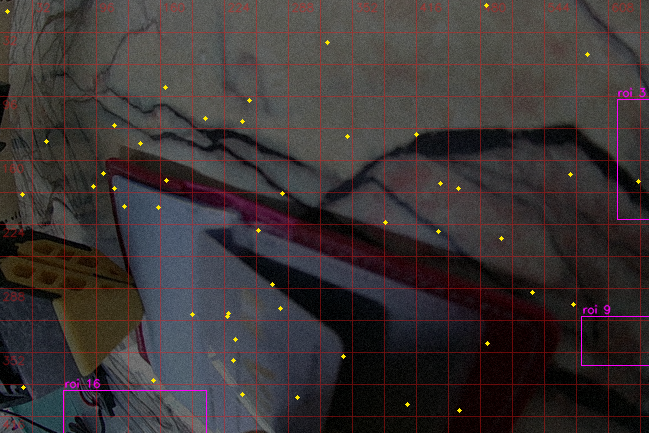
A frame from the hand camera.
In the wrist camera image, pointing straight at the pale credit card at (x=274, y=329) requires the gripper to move up.
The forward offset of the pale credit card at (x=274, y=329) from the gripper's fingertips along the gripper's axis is 0.2 in.
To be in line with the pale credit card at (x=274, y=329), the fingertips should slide 0.3 in left.
